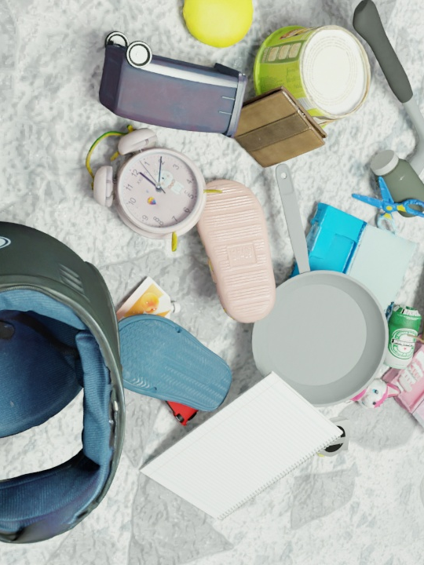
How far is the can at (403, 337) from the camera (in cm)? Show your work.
Opposite edges: (407, 306), (396, 369)
Actual size ≈ 10.7 cm
Apparent size = √((407 - 396)² + (369 - 306)²) = 64 px
Focal length ≈ 720 px
Distance from the camera = focal length · actual size / apparent size = 720 · 10.7 / 64 = 120.4 cm
